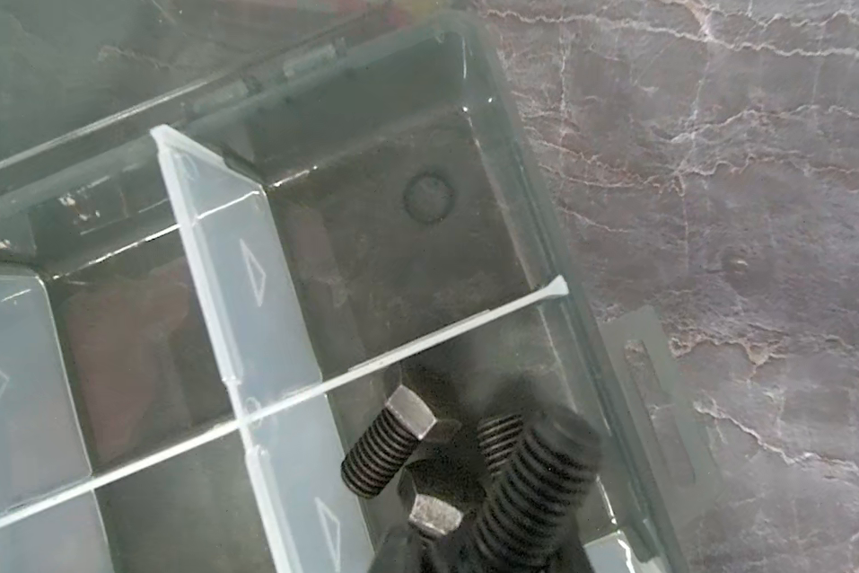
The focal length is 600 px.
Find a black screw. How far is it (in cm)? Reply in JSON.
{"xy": [525, 516], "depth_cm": 8.1}
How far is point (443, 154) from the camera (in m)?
0.18
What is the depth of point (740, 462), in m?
0.17
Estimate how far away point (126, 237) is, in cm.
18.2
